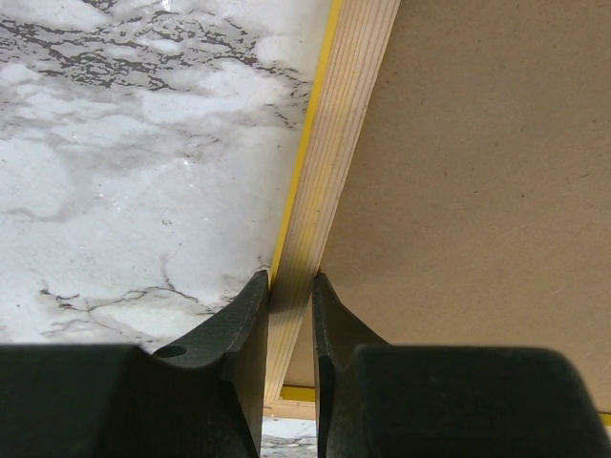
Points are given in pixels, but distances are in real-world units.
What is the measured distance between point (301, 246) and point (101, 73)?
84 millimetres

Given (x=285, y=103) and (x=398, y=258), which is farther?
(x=398, y=258)

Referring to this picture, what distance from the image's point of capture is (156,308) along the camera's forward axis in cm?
16.8

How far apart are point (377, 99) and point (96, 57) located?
3.44 inches

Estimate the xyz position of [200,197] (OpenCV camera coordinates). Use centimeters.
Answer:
(-4.1, -1.3, 14.1)

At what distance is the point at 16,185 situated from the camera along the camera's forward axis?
0.133m

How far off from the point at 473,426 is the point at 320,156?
0.309ft

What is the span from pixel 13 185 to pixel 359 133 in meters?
0.124

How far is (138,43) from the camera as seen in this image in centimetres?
11.2

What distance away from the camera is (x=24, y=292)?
158 millimetres

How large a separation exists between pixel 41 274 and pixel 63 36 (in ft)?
0.313

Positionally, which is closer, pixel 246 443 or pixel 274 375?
pixel 246 443

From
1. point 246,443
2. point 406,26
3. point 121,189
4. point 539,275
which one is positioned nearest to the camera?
point 246,443

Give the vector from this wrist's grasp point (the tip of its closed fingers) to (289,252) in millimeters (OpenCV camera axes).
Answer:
(0, -12, -16)

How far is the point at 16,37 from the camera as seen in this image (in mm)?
109

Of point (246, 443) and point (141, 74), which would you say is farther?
point (141, 74)

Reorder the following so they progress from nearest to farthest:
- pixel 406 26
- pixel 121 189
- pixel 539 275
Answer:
pixel 406 26 → pixel 121 189 → pixel 539 275

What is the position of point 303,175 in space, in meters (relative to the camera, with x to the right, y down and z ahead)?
(-0.002, -0.018, 0.118)

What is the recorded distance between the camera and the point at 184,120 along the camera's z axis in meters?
0.125

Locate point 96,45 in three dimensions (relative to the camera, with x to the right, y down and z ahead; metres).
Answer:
(-0.064, -0.057, 0.112)

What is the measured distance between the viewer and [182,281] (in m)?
0.161

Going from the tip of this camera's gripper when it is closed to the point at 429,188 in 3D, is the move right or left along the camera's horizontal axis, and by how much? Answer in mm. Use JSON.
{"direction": "right", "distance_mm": 50}

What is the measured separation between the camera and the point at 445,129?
12.3cm

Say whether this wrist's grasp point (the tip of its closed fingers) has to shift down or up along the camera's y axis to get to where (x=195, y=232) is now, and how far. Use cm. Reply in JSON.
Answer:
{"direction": "up", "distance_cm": 1.9}

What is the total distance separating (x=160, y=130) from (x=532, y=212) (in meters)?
0.139

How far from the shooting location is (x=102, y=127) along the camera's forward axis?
0.408 feet

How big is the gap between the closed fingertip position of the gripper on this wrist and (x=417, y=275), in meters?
0.053
